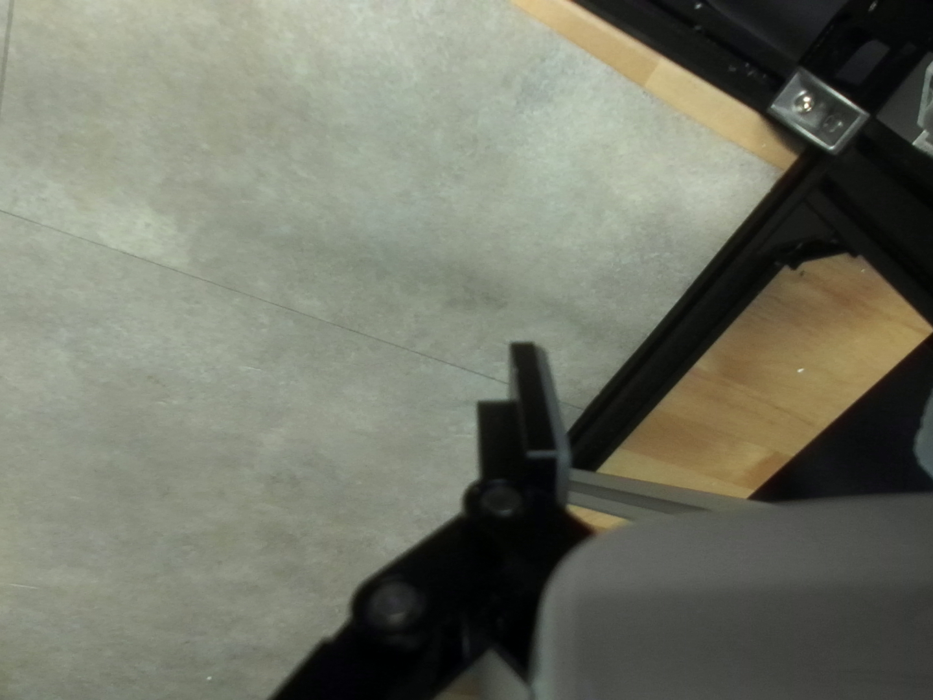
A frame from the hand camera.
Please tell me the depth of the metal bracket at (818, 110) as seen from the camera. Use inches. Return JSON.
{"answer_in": 11.5}
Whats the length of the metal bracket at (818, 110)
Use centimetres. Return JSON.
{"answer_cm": 3.5}
